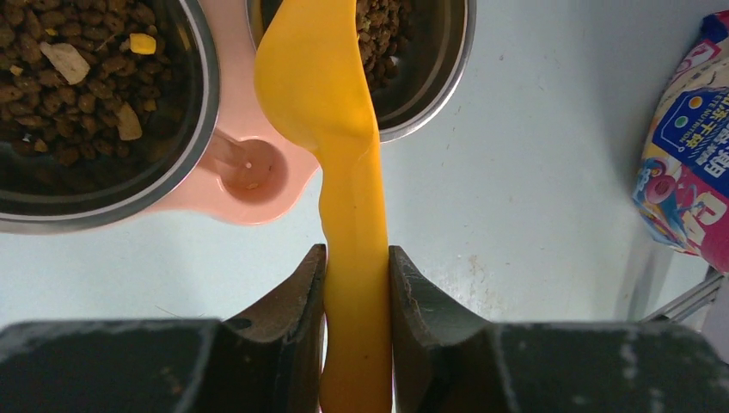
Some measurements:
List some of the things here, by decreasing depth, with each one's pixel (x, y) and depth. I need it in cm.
- colorful plastic bag: [681, 192]; 33.5 cm
- metal bowl: [431, 65]; 23.3 cm
- brown pet kibble: [123, 150]; 18.5 cm
- brown pet kibble: [101, 145]; 18.1 cm
- brown pet kibble: [88, 151]; 17.9 cm
- brown pet kibble: [68, 157]; 17.5 cm
- brown pet kibble: [23, 148]; 17.0 cm
- metal bowl: [39, 194]; 16.3 cm
- brown pet kibble: [87, 101]; 16.2 cm
- brown pet kibble: [32, 121]; 15.8 cm
- brown pet kibble: [50, 78]; 15.2 cm
- brown pet kibble: [30, 51]; 14.4 cm
- brown pet kibble: [34, 28]; 14.2 cm

